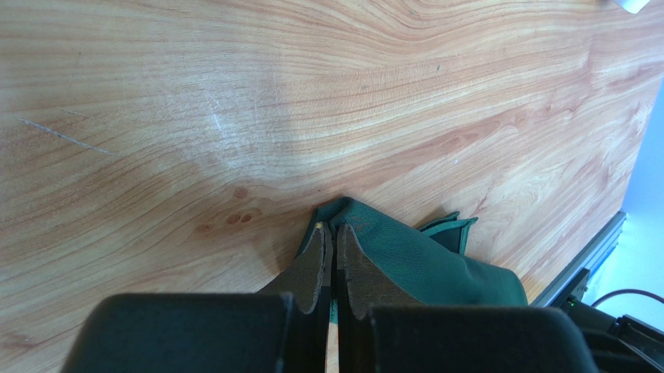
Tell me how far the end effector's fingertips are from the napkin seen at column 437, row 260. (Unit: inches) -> 3.1
